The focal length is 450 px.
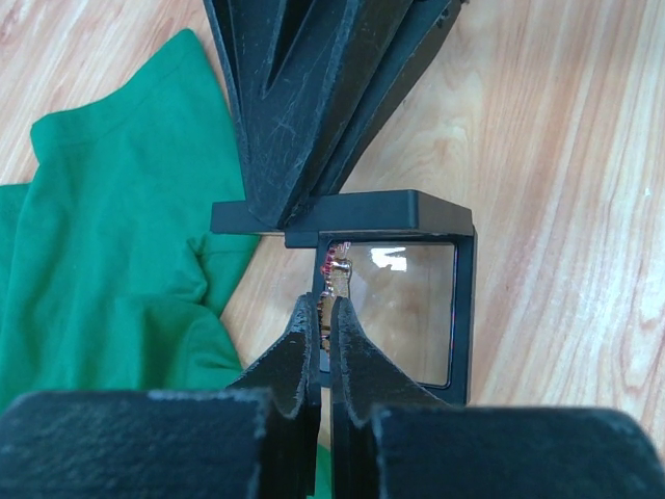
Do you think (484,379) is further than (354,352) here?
Yes

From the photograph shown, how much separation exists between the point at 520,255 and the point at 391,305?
0.189 feet

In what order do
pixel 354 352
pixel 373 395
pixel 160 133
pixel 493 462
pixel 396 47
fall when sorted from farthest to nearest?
pixel 160 133, pixel 396 47, pixel 354 352, pixel 373 395, pixel 493 462

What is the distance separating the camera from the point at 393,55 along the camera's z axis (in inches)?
4.75

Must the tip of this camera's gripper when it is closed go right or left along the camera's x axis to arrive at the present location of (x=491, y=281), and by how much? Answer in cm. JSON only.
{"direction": "right", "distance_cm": 6.8}

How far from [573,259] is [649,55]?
9.5 cm

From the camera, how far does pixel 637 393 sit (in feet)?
0.52

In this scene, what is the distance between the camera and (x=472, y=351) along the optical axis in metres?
0.17

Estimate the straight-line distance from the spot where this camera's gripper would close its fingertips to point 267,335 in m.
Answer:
0.07

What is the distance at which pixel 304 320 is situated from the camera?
0.389ft

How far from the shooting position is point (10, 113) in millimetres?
336

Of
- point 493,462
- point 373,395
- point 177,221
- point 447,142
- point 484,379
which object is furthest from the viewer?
point 177,221

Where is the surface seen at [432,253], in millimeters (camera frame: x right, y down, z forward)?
(44, 2, 197)

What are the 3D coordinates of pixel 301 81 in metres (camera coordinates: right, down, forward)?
(-0.008, -0.044, 0.118)

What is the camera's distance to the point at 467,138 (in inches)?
8.14

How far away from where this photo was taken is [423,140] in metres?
0.21

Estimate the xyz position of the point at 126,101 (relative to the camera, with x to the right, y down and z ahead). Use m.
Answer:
(-0.132, -0.095, 0.287)

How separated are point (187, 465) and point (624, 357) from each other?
0.18 meters

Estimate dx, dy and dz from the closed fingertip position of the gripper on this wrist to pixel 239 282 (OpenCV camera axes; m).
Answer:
(-0.046, -0.002, 0.079)

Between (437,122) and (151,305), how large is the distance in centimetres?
15.6

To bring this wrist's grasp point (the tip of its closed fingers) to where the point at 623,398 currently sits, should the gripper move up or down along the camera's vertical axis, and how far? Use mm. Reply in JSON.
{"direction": "down", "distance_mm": 35}

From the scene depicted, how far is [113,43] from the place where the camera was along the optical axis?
0.32m

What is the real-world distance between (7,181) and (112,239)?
12.9 cm

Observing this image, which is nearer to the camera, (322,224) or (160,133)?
(322,224)

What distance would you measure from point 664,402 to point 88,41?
399 mm

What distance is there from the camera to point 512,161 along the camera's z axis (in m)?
0.20

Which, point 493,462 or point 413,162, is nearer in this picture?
point 493,462
